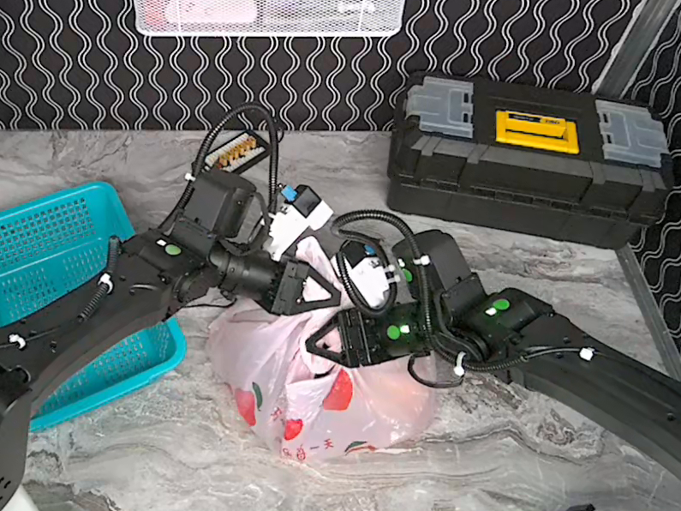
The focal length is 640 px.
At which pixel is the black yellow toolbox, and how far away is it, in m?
(608, 158), 0.952 m
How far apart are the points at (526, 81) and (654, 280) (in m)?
0.404
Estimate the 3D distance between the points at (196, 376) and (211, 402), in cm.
4.4
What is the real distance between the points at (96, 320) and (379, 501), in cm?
50.4
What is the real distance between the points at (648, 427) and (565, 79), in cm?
83.5
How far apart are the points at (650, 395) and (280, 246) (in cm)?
37.1
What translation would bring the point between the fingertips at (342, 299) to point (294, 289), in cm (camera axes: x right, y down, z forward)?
-6.0, -1.8, -3.9
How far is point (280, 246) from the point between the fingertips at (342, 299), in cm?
10.8
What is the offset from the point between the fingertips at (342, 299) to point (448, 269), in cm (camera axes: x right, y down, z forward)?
9.3, -4.7, -10.7
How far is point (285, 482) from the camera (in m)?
0.836
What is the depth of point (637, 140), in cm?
97.1
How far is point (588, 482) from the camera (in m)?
0.839
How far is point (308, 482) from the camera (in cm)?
83.7
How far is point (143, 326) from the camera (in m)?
0.597
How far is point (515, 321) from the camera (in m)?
0.602
